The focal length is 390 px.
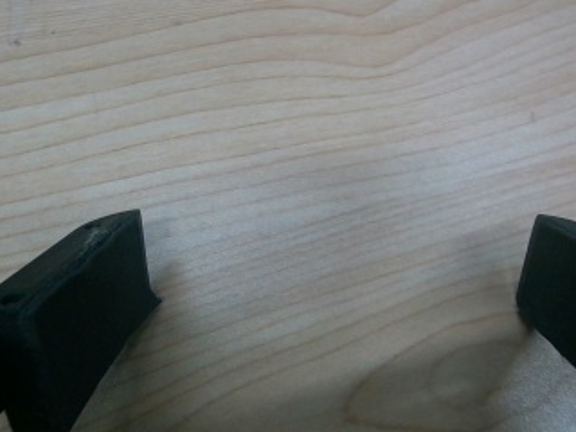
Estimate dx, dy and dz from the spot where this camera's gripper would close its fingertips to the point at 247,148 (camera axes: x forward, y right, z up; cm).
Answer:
(0.1, -2.4, 2.6)

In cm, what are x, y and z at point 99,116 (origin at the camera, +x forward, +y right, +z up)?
(11.8, -5.7, 3.0)

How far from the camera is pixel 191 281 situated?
0.317 feet

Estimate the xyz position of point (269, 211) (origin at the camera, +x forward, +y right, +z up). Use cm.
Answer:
(10.4, -0.5, 0.1)

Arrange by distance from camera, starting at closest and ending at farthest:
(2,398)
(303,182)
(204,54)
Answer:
(2,398) → (303,182) → (204,54)

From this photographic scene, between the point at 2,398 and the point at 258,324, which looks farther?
the point at 258,324

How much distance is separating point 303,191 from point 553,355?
0.072m

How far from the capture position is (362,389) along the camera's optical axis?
8.6 centimetres

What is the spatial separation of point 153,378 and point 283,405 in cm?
3.0

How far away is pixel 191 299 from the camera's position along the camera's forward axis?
95 millimetres

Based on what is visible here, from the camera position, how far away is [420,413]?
8.4cm

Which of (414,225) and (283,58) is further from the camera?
(283,58)

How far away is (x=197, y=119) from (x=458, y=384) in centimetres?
9.8

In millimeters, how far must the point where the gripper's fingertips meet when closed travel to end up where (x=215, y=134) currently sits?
46

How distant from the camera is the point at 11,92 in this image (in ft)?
0.401

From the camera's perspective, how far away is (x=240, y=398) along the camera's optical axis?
0.281ft

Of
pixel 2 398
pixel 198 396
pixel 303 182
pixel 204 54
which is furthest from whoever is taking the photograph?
pixel 204 54

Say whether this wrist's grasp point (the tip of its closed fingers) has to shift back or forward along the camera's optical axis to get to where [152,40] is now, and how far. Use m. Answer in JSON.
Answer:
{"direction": "forward", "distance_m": 0.019}

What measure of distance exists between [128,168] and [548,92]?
130 mm

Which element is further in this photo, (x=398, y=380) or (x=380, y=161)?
(x=380, y=161)

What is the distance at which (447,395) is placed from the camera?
8.5 centimetres

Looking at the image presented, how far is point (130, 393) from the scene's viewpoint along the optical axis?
86 millimetres

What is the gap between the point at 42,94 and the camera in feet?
0.399

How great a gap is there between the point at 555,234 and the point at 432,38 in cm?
8.7

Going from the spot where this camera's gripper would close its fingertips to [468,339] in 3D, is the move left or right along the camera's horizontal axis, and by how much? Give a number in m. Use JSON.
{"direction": "right", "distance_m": 0.030}

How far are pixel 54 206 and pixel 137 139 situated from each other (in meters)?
0.029

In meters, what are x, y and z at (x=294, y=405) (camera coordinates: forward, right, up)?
(0.085, 0.001, -0.041)
